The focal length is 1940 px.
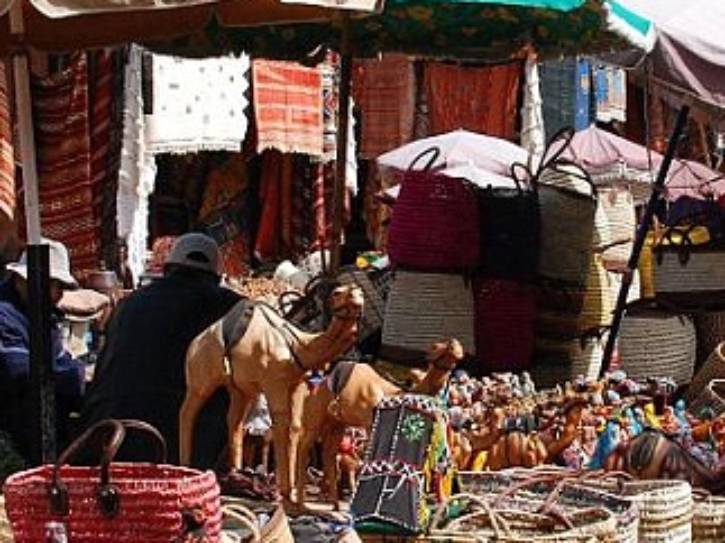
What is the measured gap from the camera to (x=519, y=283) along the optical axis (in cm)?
876

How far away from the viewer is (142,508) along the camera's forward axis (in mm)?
4722

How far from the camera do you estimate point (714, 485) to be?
19.1ft

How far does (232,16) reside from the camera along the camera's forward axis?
6562 millimetres

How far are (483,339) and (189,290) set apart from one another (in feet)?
6.87

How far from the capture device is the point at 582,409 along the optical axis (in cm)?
677

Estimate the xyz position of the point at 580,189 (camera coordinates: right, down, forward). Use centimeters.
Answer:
(102, -38, 902)

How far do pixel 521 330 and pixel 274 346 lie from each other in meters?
2.69

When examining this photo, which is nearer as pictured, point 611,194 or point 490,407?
point 490,407

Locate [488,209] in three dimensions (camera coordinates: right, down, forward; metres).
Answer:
(0.57, -0.28, 8.75)

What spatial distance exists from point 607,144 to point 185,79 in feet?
15.0

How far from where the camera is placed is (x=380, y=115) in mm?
21329

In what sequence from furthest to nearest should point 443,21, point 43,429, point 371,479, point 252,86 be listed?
point 252,86, point 443,21, point 43,429, point 371,479

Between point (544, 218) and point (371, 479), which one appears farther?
point (544, 218)

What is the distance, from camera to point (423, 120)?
20.2 meters

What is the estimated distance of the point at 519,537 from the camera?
458cm

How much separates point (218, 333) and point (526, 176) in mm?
3408

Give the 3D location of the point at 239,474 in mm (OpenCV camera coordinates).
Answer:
(-380, 632, 6145)

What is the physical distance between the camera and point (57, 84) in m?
17.1

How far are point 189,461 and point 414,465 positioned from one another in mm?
1776

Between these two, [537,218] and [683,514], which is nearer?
[683,514]

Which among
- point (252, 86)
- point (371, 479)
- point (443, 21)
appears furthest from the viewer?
point (252, 86)

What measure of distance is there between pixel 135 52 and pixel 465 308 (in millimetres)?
9300
